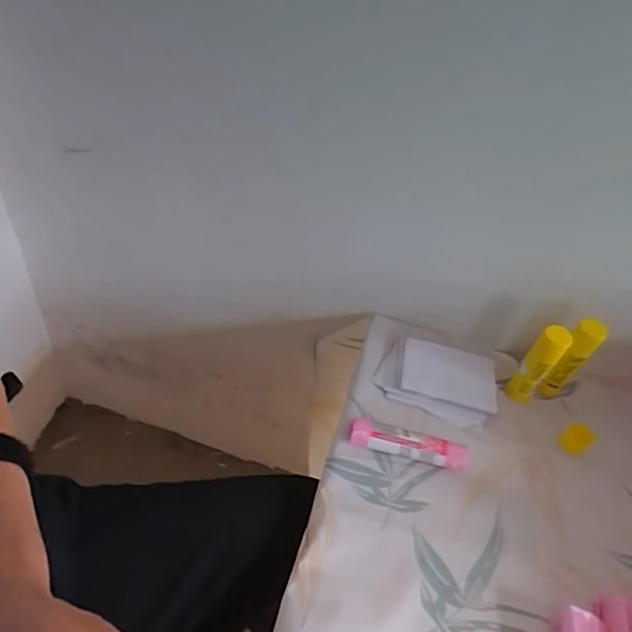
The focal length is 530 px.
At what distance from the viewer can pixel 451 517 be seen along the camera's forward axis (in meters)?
0.532

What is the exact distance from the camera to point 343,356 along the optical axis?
0.762m

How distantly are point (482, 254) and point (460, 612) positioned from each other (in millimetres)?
323

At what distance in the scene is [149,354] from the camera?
89.5cm

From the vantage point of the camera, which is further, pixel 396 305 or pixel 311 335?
pixel 311 335

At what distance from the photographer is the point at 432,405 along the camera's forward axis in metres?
0.606

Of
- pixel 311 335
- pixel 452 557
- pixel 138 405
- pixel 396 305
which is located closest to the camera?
pixel 452 557

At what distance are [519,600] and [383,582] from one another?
0.400 feet

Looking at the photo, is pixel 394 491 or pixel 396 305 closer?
pixel 394 491

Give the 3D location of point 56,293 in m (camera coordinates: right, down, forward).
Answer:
(-0.439, -0.038, 0.882)

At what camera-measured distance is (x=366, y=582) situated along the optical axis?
478 mm

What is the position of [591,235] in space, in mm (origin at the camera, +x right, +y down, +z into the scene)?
(245, -72, 488)

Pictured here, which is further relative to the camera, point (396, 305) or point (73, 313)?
point (73, 313)

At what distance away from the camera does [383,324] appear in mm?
692

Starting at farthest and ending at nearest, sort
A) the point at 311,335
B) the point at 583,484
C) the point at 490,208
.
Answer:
the point at 311,335 → the point at 583,484 → the point at 490,208

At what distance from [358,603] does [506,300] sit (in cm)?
33.9

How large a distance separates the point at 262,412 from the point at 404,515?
0.421 metres

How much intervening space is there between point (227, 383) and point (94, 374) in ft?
0.954

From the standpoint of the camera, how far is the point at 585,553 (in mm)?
527

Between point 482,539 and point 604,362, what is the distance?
25.5cm

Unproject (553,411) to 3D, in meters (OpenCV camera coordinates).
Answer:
(0.267, 0.108, 0.624)

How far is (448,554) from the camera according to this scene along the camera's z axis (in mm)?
510

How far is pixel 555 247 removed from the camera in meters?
0.508
